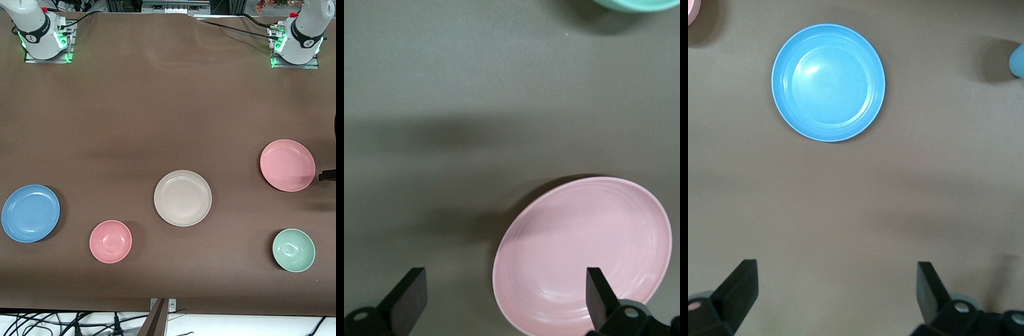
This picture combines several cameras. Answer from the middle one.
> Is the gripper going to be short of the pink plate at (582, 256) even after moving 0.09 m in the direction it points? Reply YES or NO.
YES
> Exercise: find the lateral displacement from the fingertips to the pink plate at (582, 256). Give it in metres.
From here, 0.075 m right.
